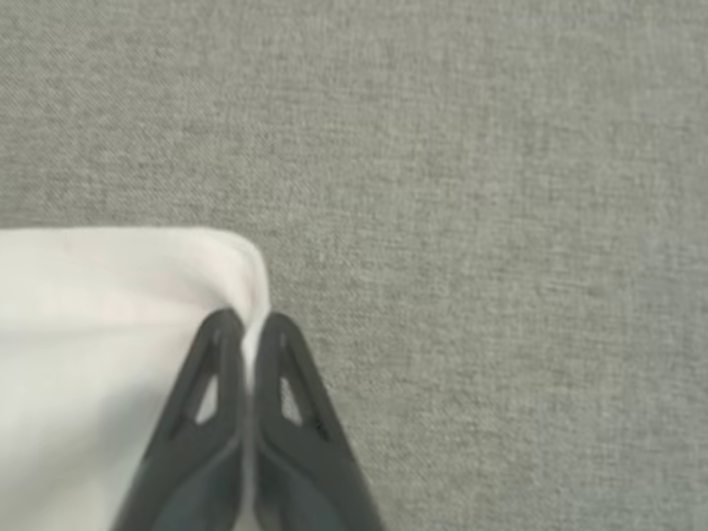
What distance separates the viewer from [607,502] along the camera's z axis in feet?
0.52

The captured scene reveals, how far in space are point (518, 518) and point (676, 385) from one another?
0.155 ft

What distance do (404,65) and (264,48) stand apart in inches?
1.38

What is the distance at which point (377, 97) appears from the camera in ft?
0.58

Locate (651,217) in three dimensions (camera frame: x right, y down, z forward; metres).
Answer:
(0.068, -0.011, 0.181)

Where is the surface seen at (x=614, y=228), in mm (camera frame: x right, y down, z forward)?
(59, -8, 178)

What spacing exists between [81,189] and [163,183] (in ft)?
0.06

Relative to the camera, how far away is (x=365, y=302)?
0.16 metres

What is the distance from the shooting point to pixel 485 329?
16.4cm

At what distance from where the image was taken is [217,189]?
0.530ft

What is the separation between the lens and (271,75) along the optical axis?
0.17 m

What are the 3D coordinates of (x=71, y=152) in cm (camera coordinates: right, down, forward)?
(-6.6, -2.7, 15.8)

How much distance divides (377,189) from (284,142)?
2.4 cm

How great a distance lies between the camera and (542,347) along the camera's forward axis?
165 mm

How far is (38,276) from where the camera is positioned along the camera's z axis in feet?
0.45

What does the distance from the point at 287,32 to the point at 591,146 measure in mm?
79

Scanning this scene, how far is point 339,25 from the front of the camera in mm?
183

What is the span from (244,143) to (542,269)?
74 millimetres
